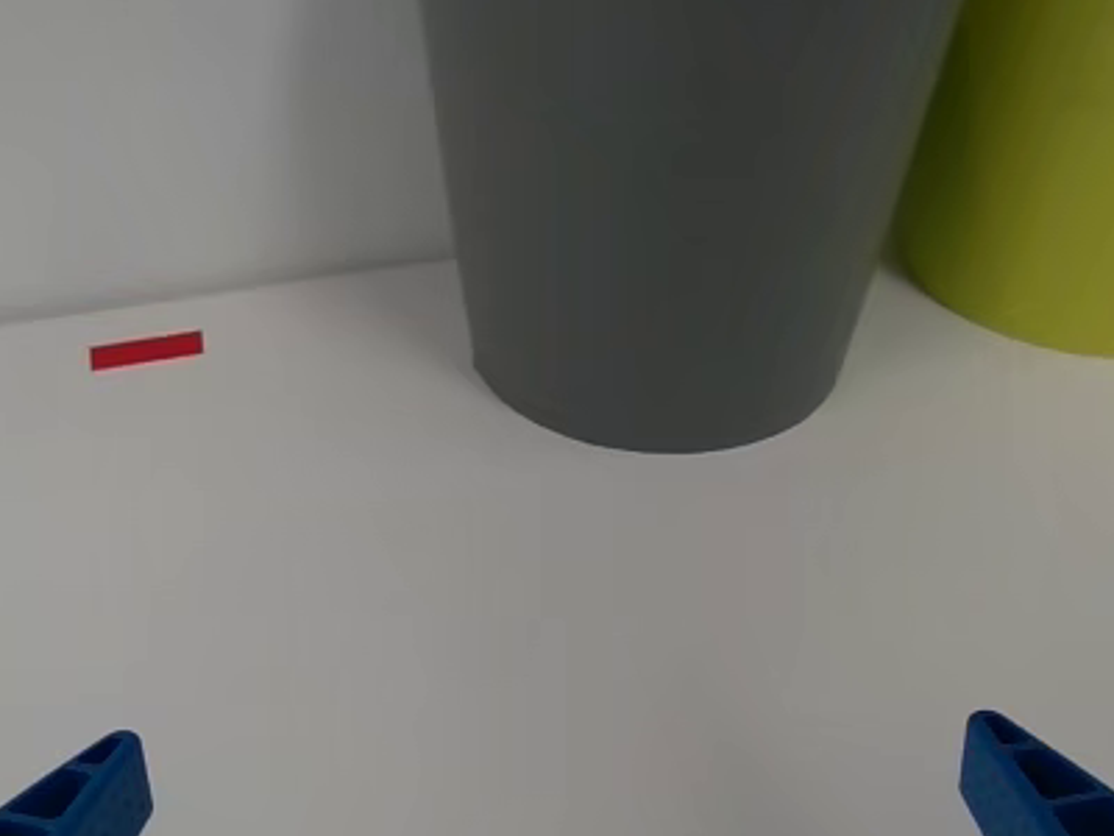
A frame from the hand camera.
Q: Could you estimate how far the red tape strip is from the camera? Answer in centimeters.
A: 46.6
